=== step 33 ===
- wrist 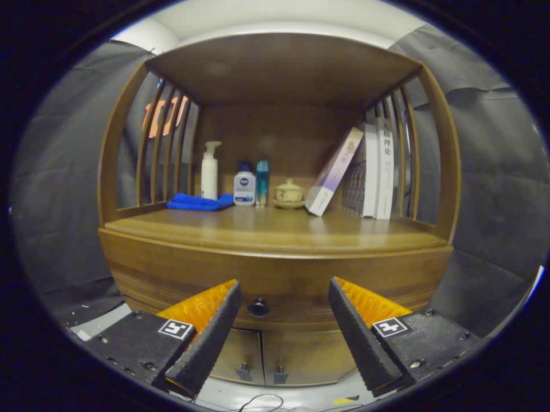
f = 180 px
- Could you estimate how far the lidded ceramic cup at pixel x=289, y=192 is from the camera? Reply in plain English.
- About 45.8 cm.
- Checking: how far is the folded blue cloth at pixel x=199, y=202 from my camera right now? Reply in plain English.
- Looks like 40.7 cm.
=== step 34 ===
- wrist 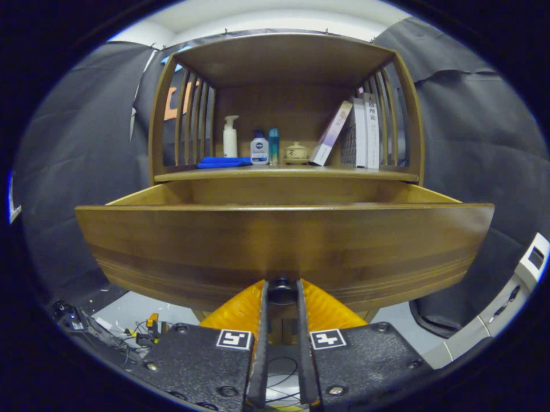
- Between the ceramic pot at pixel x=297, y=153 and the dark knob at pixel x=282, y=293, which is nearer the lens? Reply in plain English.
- Closer: the dark knob
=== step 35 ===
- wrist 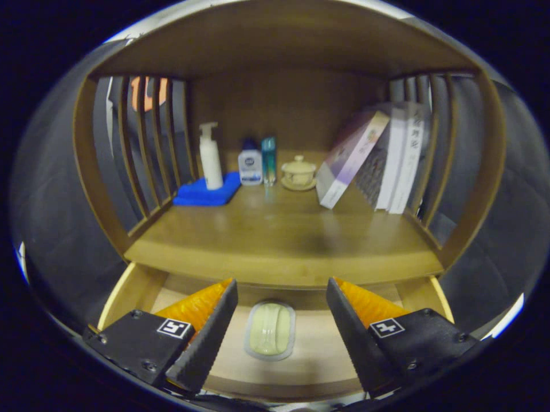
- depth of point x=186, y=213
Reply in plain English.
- 36.5 cm, roughly.
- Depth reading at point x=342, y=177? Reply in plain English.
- About 32.7 cm.
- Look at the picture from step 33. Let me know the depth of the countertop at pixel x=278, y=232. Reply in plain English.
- Approximately 25.1 cm.
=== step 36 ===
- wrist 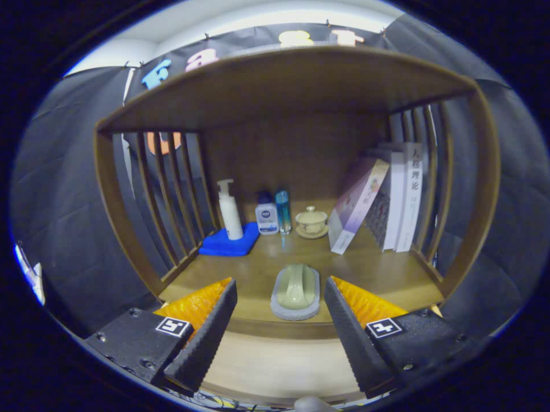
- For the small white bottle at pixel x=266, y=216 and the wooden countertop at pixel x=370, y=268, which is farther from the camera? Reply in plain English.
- It would be the small white bottle.
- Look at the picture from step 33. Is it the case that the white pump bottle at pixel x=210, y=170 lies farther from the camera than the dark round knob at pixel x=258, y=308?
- yes
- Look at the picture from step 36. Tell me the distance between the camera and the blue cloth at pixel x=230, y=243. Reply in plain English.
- 45.0 cm, roughly.
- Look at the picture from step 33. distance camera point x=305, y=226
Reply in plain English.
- Looks like 29.1 cm.
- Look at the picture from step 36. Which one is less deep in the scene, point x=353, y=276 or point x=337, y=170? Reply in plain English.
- Point x=353, y=276 is nearer the lens.
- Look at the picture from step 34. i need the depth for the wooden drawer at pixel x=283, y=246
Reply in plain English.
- Somewhere near 13.8 cm.
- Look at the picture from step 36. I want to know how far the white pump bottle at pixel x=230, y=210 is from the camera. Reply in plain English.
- It's 47.8 cm away.
